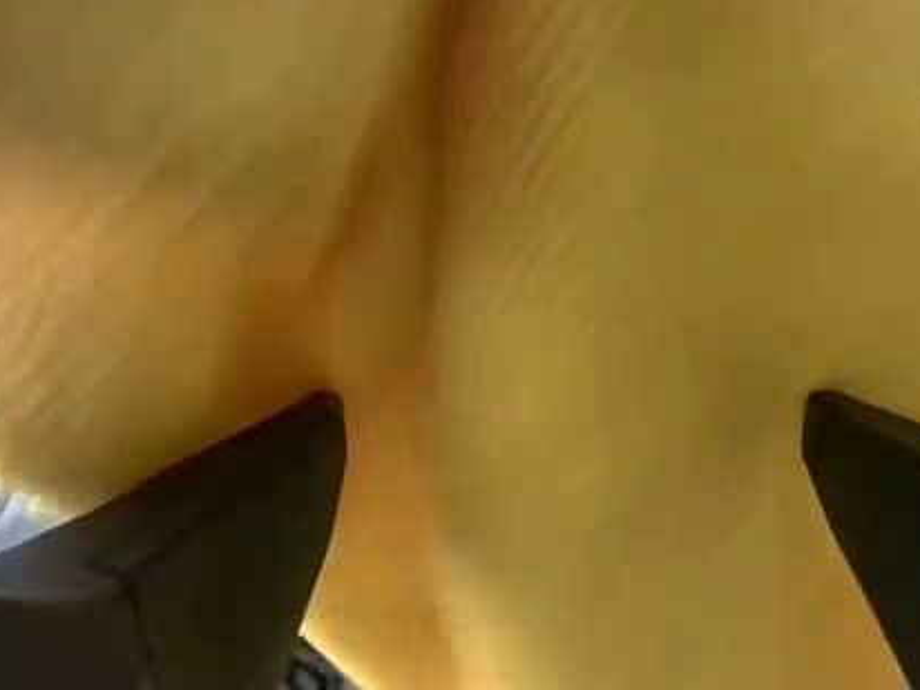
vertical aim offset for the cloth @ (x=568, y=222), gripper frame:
3.2 centimetres up
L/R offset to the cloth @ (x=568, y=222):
0.5 centimetres left
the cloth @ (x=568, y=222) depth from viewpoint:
9.5 centimetres
